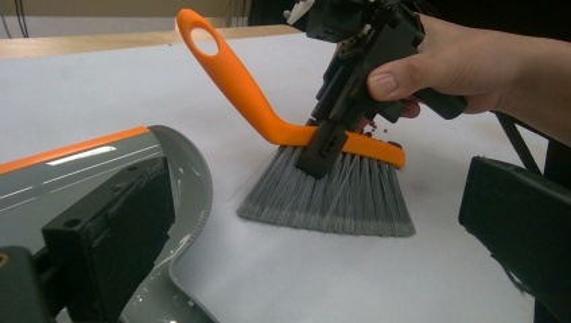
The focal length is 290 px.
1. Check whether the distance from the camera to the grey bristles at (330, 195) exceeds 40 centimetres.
no
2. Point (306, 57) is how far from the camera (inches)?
About 21.0 inches.
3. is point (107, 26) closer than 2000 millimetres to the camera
yes
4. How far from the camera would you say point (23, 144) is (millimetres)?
It's 216 millimetres away.
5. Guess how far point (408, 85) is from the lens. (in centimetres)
I'd say 18.7 centimetres.
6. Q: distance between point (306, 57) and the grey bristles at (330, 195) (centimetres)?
~38.0 centimetres
